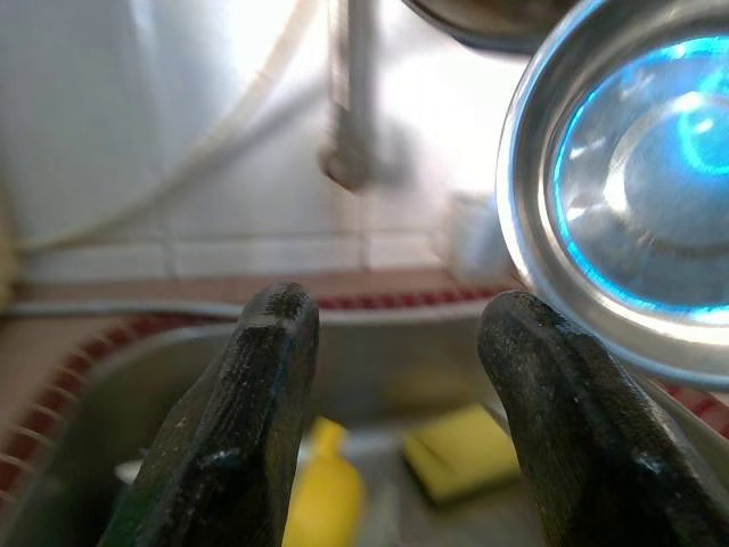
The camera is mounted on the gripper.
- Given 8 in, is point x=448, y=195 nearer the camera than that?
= No
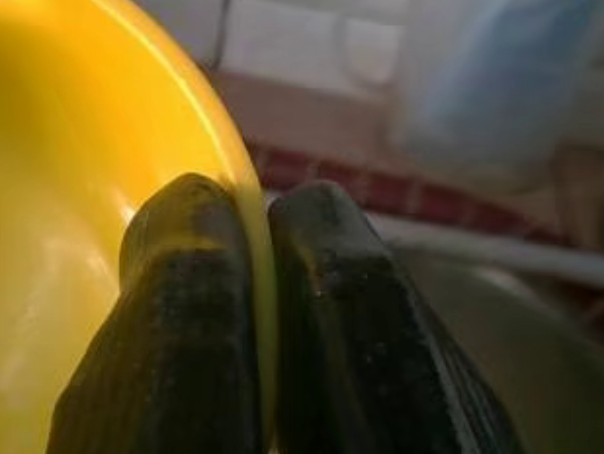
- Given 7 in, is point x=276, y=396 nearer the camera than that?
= Yes
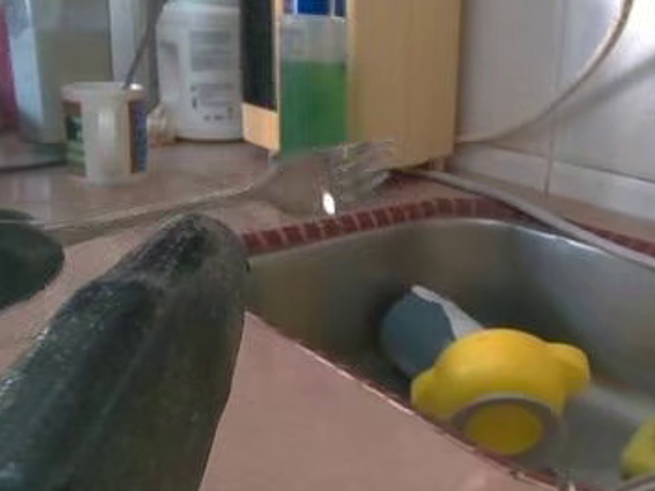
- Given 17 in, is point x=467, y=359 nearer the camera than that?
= No
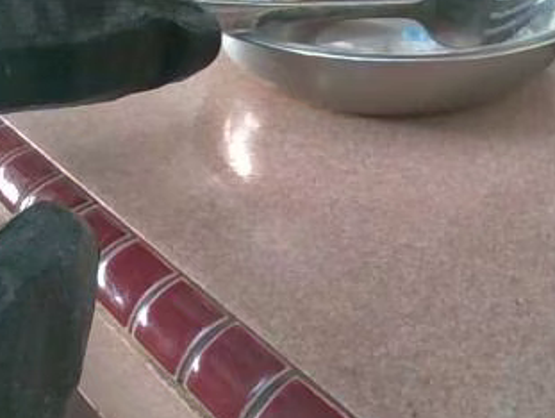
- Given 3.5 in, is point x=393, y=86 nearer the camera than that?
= No
